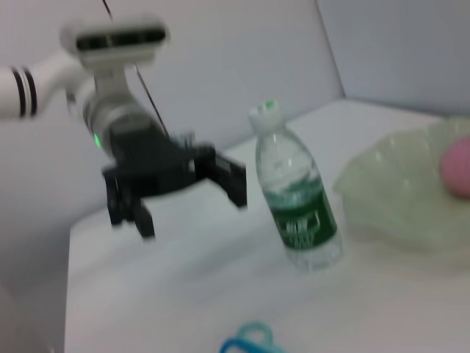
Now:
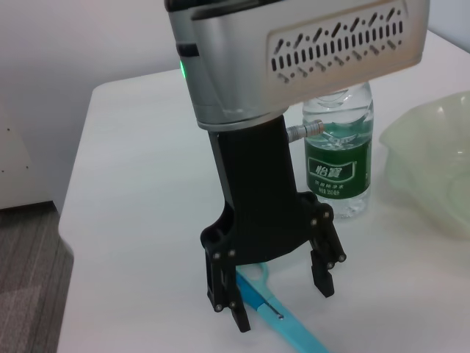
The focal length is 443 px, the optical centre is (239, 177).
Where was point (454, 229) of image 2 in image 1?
[421, 246]
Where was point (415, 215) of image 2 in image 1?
[385, 244]
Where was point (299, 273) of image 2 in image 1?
[299, 324]
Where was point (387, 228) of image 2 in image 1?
[364, 262]
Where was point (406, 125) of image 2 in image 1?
[352, 172]
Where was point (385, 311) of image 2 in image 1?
[383, 332]
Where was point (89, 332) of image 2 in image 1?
out of view
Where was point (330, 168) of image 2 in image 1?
[297, 221]
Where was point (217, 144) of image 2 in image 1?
moved
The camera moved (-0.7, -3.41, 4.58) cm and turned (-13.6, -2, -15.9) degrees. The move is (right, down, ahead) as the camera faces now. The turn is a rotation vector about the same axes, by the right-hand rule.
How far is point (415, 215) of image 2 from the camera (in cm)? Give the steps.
In image 1: (385, 244)
Lens distortion: small
With the camera's turn undone = (385, 244) rotated by (13.6, 2, 15.9) degrees = (390, 179)
Shift in y = 179 - 215 = -36 px
Pixels from centre = 179 - 177 = 2 px
Depth = (focal length * move down - pixels from centre * move ahead) / shift = (443 * (-3.41) - 2 * 4.58) / (-36) = (-1510.63 - 9.16) / (-36) = -1519.79 / (-36) = 42.2 cm
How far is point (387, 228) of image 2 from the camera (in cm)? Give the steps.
In image 1: (364, 262)
Lens distortion: small
With the camera's turn undone = (364, 262) rotated by (13.6, 2, 15.9) degrees = (364, 190)
Shift in y = 190 - 228 = -38 px
Pixels from centre = 190 - 177 = 13 px
Depth = (focal length * move down - pixels from centre * move ahead) / shift = (443 * (-3.41) - 13 * 4.58) / (-38) = (-1510.63 - 59.54) / (-38) = -1570.17 / (-38) = 41.3 cm
